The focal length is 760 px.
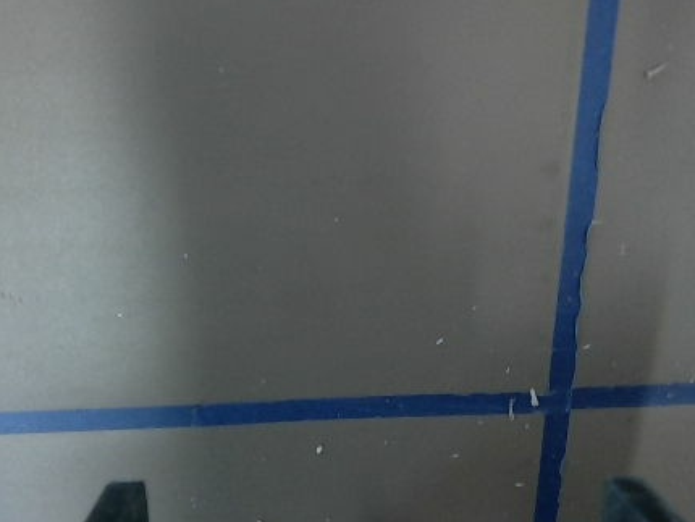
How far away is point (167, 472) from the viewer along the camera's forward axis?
29.5 cm

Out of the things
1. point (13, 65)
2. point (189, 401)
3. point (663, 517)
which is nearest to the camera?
point (663, 517)

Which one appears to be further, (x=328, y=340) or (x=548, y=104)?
(x=328, y=340)

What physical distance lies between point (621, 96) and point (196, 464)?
0.674 ft

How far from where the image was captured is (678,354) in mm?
289

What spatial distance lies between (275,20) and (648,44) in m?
0.12

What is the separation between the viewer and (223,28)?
242 mm

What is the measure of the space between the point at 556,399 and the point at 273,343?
0.11 m

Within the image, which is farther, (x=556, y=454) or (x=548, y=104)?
(x=556, y=454)

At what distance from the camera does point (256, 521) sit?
11.97 inches

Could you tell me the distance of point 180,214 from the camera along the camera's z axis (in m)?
0.26

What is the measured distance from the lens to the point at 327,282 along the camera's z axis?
0.892ft

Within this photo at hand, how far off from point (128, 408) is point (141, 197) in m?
0.08

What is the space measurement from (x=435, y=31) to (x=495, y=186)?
0.06m

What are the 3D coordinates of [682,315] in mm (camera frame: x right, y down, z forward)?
(124, 21, 283)

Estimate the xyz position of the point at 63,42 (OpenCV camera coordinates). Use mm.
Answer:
(-90, -69, 241)

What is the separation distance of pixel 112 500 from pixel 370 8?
17.3cm

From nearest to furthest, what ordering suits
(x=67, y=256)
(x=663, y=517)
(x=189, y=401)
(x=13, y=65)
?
(x=663, y=517), (x=13, y=65), (x=67, y=256), (x=189, y=401)

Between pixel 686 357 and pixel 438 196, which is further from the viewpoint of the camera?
pixel 686 357

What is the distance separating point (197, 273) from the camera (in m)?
0.27

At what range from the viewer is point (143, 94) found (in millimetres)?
247

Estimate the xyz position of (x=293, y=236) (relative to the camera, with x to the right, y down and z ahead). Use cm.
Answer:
(-1.9, -0.8, 26.6)

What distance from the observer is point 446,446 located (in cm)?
29.7
